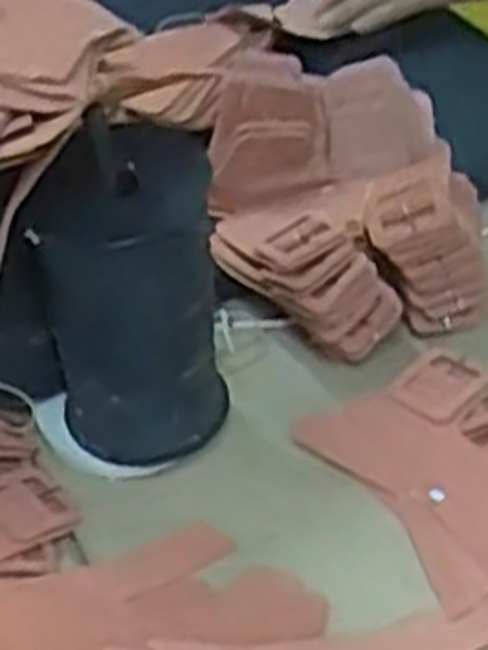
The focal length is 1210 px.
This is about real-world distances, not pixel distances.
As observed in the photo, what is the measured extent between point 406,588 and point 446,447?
0.316ft

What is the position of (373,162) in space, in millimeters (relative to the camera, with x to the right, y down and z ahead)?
(82, -102, 800)

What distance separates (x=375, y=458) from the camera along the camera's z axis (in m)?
0.693

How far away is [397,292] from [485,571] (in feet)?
0.611

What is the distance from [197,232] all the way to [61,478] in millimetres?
193

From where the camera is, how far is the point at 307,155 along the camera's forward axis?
31.39 inches

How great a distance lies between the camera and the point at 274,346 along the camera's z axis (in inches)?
31.02

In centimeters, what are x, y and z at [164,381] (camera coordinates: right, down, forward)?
(-4.4, 3.1, 66.5)

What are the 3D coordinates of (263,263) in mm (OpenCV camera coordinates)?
(11, -36, 744)

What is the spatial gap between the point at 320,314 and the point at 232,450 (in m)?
0.095

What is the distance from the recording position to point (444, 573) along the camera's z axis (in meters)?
0.633

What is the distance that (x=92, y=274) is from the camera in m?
0.606

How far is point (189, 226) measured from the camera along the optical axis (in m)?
0.585

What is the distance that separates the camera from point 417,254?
28.22 inches

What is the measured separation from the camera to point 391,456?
0.691m

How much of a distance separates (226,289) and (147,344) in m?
0.156

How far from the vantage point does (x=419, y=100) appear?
811mm
